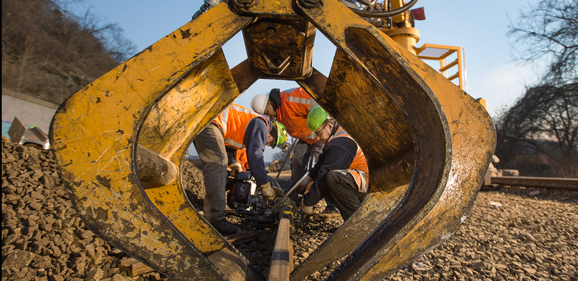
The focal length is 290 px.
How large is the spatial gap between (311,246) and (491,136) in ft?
7.31

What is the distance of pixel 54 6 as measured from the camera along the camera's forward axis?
1354cm

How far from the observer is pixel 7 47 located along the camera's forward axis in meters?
10.8

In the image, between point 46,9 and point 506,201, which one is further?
point 46,9

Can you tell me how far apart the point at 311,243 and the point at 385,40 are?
2418mm

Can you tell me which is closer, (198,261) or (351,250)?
(198,261)

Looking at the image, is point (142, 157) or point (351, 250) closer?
point (142, 157)

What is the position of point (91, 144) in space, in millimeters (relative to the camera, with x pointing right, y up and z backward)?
(-721, -15, -1067)

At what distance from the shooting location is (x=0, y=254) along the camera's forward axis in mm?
1906

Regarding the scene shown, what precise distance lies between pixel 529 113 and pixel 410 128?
21066mm

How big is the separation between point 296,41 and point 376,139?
0.86 m

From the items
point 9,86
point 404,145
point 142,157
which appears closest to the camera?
point 142,157

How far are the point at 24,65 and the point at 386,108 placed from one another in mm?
13929

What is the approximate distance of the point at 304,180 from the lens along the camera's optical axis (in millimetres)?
4395

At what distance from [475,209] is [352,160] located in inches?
107

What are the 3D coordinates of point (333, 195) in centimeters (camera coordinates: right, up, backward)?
(55, -69, -367)

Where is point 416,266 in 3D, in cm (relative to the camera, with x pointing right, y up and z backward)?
(102, -101, -235)

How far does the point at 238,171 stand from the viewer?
5.22 meters

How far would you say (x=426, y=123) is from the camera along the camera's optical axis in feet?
3.98

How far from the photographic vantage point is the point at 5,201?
2.68 m

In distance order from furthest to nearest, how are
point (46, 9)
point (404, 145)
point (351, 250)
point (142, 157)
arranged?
1. point (46, 9)
2. point (351, 250)
3. point (404, 145)
4. point (142, 157)

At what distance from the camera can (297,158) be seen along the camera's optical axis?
5.74 metres

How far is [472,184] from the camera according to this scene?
1064 millimetres
